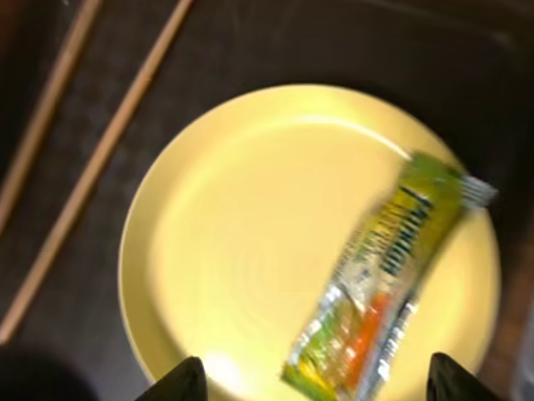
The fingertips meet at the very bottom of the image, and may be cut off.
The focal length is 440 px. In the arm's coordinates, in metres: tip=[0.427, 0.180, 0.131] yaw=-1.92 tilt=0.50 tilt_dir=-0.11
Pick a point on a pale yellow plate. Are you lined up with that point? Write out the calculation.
Pale yellow plate: at (269, 176)
Going straight down, the gripper lands at: (341, 318)
Gap right in the picture ≈ -0.039 m
Gap up in the picture ≈ 0.074 m
Picture right, in the arm's axes = (cos(yaw), sin(yaw)) = (cos(-1.92), sin(-1.92)) = (-0.342, -0.940)
Picture up, in the arm's axes = (-sin(yaw), cos(yaw)) = (0.940, -0.342)
Move = gap right × picture right + gap up × picture up = -0.039 × (-0.342, -0.940) + 0.074 × (0.940, -0.342) = (0.083, 0.011) m
New position = tip + move = (0.427, 0.180) + (0.083, 0.011) = (0.510, 0.191) m
Distance to move = √(0.083² + 0.011²) = 0.084 m
Lined up (within 0.02 m)? 0.084 ≥ 0.02, so no
